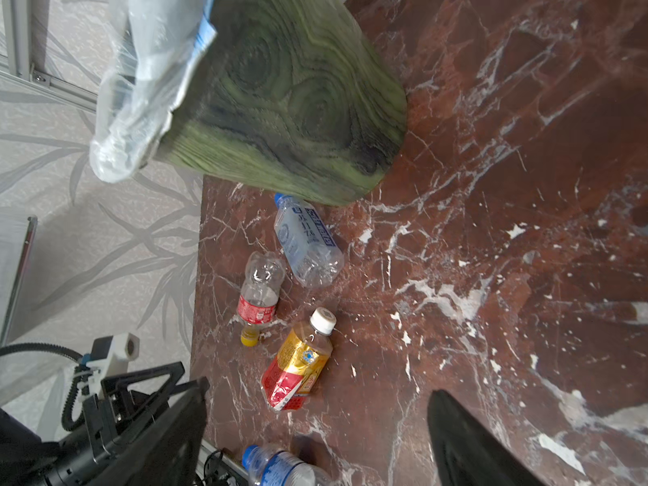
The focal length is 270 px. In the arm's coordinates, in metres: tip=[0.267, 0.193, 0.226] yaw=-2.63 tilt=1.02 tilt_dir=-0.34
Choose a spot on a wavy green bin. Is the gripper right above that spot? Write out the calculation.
Wavy green bin: at (288, 120)
Spot straight below the gripper: (493, 346)
Error right in the picture ≈ -0.081 m
Error up in the picture ≈ 0.173 m
Picture right, in the arm's axes = (cos(yaw), sin(yaw)) = (cos(-2.63), sin(-2.63)) = (-0.872, -0.490)
Picture up, in the arm's axes = (-sin(yaw), cos(yaw)) = (0.490, -0.872)
Move = error right * picture right + error up * picture up = -0.081 * (-0.872, -0.490) + 0.173 * (0.490, -0.872) = (0.155, -0.111) m
Goal = tip + move = (0.267, 0.193) + (0.155, -0.111) = (0.422, 0.082) m
Distance to move = sqrt(0.155^2 + (-0.111)^2) = 0.191 m
Lined up (within 0.02 m)? 0.191 >= 0.02, so no
